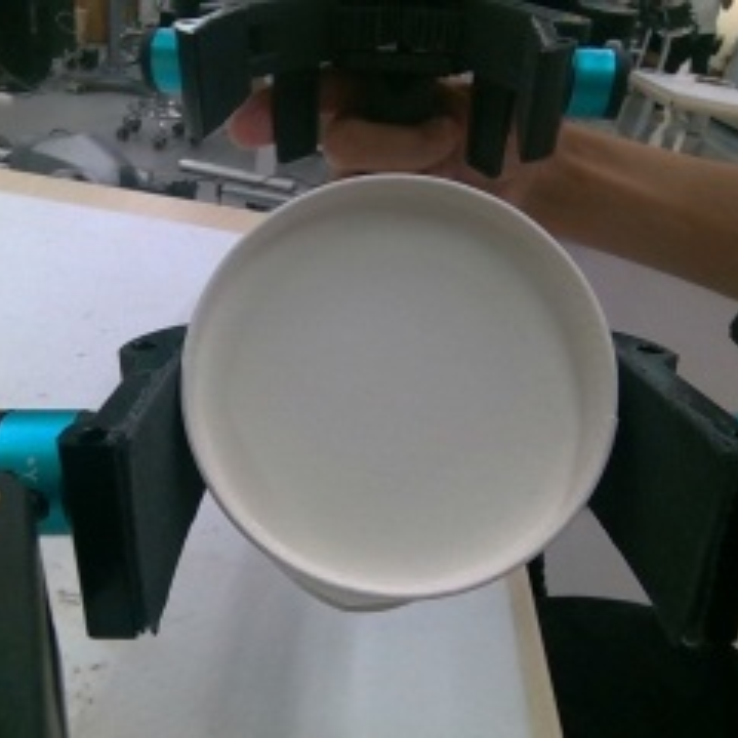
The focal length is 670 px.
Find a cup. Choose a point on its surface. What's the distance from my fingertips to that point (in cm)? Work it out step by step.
Where the fingertips would meet: at (386, 412), depth ≈ 11.4 cm
Cup: at (398, 388), depth ≈ 8.0 cm
Ahead = object depth - fingertip depth = 8.0 - 11.4 = -3.4 cm
Right of the fingertips ≈ -0.1 cm
Down from the fingertips ≈ -0.5 cm
Total distance = √(ahead² + right² + down²) = √((-3.4)² + (-0.1)² + (-0.5)²) = 3.4 cm
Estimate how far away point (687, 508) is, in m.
0.071
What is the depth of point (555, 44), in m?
0.149
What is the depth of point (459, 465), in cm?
7.9
